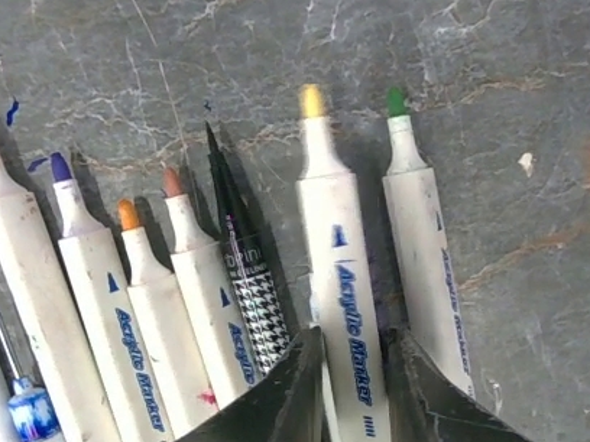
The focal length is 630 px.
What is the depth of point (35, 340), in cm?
15.1
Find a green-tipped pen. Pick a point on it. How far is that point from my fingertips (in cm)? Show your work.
Where the fingertips would meet: pixel (355, 341), depth ~ 15.0 cm
Green-tipped pen: pixel (421, 254), depth ~ 15.4 cm
Forward = object depth - fingertip depth = 15.4 - 15.0 = 0.4 cm
Right of the fingertips ~ 1.6 cm
Down from the fingertips ~ -2.1 cm
Distance = sqrt(forward**2 + right**2 + down**2) = sqrt(0.4**2 + 1.6**2 + (-2.1)**2) = 2.7 cm
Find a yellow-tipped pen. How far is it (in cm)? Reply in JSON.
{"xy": [339, 240], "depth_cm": 14.1}
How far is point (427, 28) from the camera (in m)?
0.152
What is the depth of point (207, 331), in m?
0.154
